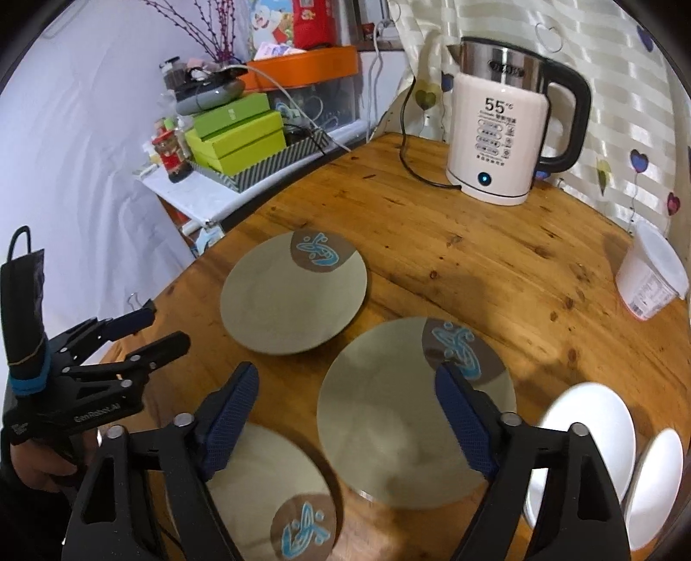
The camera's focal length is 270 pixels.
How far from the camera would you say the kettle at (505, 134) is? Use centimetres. 24 cm
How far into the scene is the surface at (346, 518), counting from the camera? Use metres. 0.14 m
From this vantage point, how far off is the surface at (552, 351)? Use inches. 8 in
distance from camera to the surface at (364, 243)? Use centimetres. 30 cm
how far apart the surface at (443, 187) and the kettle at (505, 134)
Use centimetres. 13 cm
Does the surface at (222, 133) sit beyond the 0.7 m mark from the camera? No
